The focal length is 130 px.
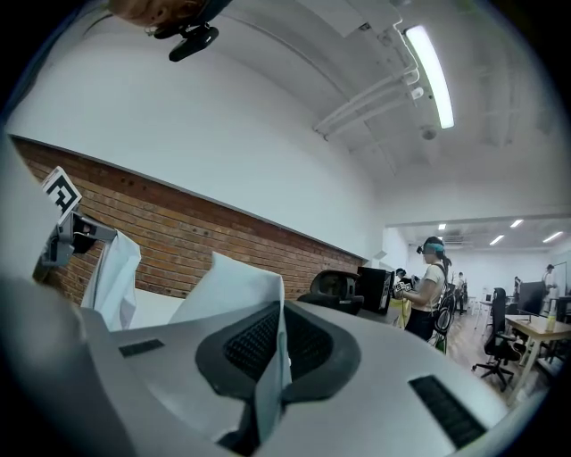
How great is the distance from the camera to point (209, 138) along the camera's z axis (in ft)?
2.538

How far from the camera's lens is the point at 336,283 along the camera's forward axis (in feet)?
2.312

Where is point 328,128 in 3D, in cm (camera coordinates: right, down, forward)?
(55.7, -133.1, 142.2)

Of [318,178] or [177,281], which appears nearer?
[177,281]

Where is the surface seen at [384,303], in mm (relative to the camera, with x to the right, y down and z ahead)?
(1150, 807, 1256)

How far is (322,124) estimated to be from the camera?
4.402ft

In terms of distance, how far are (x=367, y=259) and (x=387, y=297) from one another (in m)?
0.898

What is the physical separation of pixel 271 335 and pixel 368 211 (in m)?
2.616

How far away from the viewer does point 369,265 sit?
2177 mm

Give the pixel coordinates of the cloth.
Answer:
[268, 376]

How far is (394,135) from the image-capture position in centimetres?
133.8

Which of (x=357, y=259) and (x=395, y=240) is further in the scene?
(x=395, y=240)

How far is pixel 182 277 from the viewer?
0.782 meters

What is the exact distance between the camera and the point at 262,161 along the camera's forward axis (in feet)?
3.363

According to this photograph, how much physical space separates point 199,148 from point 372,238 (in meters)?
2.781

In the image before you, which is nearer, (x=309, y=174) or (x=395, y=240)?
(x=309, y=174)

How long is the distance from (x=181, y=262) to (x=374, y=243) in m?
2.759

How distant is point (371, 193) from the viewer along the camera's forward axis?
2347mm
